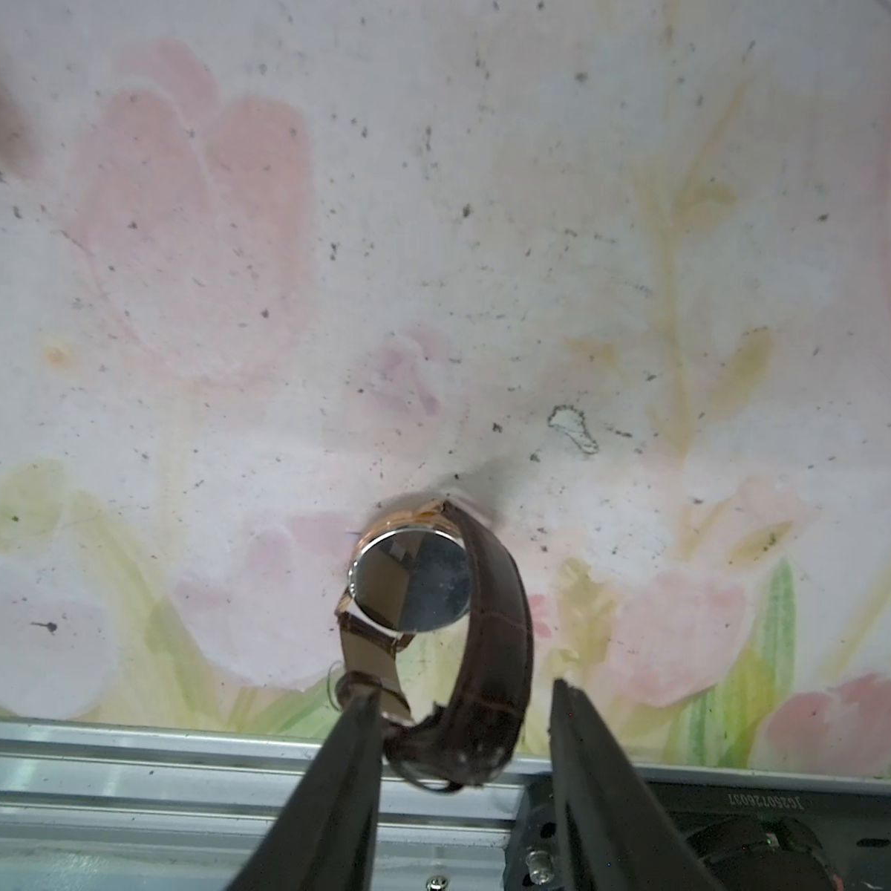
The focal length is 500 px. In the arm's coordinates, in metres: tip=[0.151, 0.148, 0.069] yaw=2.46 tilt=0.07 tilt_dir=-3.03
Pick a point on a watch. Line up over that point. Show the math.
Watch: pixel (410, 577)
Going straight down, the gripper lands at: (455, 548)
Error right in the picture ≈ -0.013 m
Error up in the picture ≈ -0.012 m
Picture right, in the arm's axes = (cos(yaw), sin(yaw)) = (cos(2.46), sin(2.46)) = (-0.777, 0.630)
Picture up, in the arm's axes = (-sin(yaw), cos(yaw)) = (-0.630, -0.777)
Move = error right · picture right + error up · picture up = -0.013 · (-0.777, 0.630) + (-0.012) · (-0.630, -0.777) = (0.018, 0.001) m
New position = tip + move = (0.151, 0.148) + (0.018, 0.001) = (0.169, 0.149) m
Distance to move = √(0.018² + 0.001²) = 0.018 m
Lined up before the move (within 0.02 m)? 0.018 < 0.02, so yes
